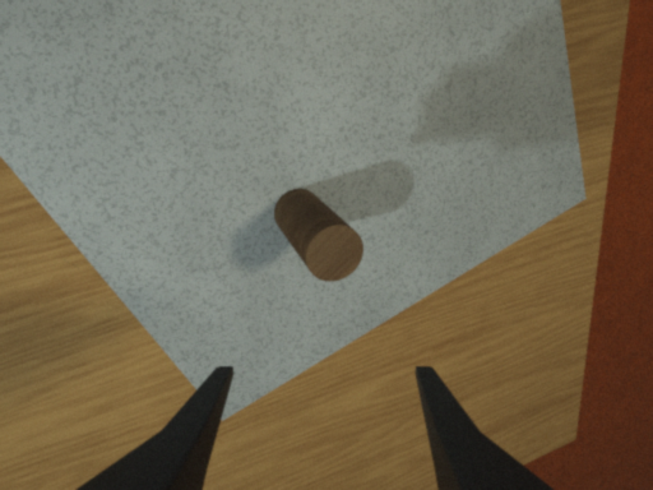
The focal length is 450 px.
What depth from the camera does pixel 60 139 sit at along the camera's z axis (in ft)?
0.907

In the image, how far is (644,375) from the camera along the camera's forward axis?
224.2 cm

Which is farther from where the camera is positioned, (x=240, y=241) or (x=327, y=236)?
(x=240, y=241)

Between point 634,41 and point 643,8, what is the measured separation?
0.095m

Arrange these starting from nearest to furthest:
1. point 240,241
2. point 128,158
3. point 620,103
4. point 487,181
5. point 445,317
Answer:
point 128,158
point 240,241
point 487,181
point 445,317
point 620,103

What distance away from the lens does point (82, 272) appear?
1.022 feet

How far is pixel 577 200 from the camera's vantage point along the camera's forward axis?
1.451ft

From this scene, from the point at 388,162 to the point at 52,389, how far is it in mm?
307

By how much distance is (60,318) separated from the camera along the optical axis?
318 millimetres

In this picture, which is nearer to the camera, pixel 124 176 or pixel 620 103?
pixel 124 176

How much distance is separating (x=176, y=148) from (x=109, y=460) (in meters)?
0.267

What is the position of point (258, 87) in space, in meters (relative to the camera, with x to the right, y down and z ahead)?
(-0.046, -0.106, 0.303)

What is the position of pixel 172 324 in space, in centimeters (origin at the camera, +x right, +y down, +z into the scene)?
(-11.8, 6.1, 34.8)

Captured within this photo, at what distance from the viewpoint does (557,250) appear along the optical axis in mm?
461

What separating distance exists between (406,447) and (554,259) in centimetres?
25.6

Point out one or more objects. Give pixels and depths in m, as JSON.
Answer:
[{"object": "cylinder", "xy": [318, 235], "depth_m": 0.267}]

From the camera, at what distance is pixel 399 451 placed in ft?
1.629

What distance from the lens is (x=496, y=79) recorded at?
362mm
